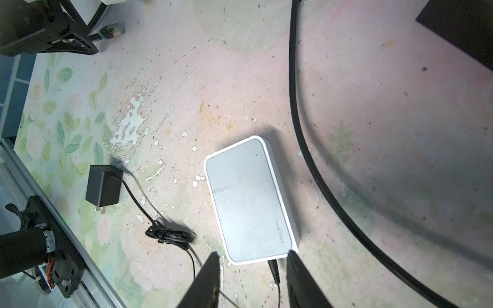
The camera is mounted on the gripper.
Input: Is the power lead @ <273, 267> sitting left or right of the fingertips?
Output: My answer: right.
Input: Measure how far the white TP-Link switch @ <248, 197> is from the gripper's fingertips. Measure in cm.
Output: It's 7.0 centimeters.
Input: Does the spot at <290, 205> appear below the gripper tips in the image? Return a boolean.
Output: False.
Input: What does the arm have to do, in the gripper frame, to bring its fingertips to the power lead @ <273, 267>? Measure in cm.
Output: It's 2.3 centimeters to the right, 7.2 centimeters down and 4.3 centimeters forward.
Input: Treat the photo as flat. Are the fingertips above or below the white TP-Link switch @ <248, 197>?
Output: The fingertips appear below the white TP-Link switch @ <248, 197> in the photo.
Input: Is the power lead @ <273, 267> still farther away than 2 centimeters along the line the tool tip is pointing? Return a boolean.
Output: true
